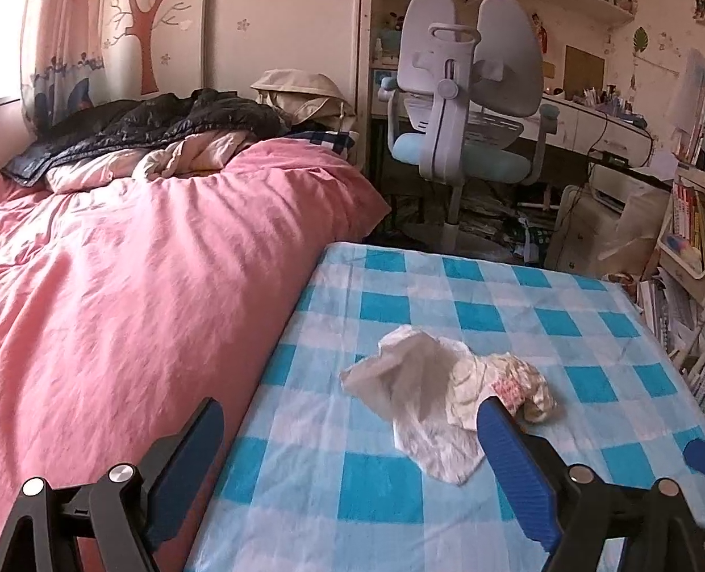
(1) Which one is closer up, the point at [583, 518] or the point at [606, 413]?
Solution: the point at [583, 518]
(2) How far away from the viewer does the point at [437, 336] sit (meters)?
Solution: about 0.360 m
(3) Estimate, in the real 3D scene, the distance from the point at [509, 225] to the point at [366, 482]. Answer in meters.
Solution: about 1.628 m
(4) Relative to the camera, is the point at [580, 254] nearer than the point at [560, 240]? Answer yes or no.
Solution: yes
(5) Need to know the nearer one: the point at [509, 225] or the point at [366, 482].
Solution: the point at [366, 482]
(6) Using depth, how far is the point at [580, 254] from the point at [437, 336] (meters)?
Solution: about 1.111 m
